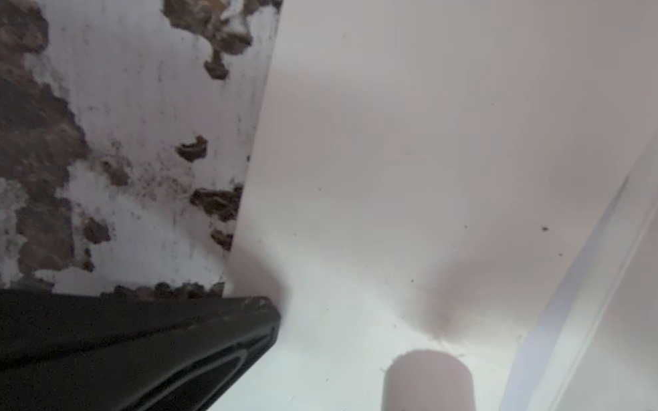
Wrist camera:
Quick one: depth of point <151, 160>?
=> around 14.5 cm
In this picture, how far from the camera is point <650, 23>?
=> around 10.0 cm
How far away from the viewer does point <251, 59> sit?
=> around 12.9 cm
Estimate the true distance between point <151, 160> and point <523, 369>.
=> around 12.9 cm
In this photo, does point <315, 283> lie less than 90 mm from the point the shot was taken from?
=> no
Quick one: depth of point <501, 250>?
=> around 12.6 cm
